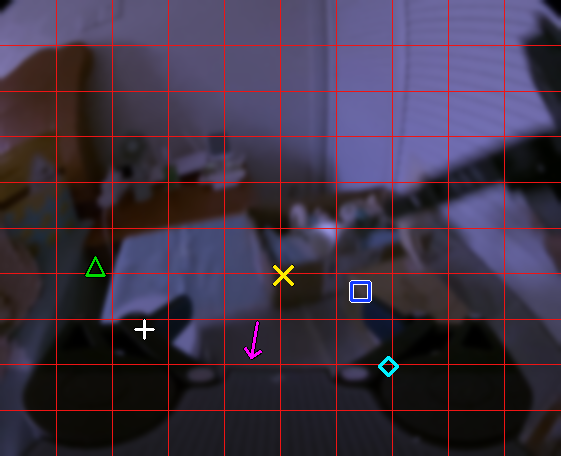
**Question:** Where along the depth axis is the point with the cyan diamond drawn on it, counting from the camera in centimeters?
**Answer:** 6.2

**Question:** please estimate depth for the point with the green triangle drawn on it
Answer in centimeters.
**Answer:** 58.8

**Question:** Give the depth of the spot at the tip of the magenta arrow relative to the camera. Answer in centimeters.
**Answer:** 24.7

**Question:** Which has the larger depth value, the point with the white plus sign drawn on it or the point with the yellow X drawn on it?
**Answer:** point with the yellow X drawn on it

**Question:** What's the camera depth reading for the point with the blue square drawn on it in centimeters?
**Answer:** 24.0

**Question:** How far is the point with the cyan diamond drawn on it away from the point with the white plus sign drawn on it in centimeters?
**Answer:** 8.0

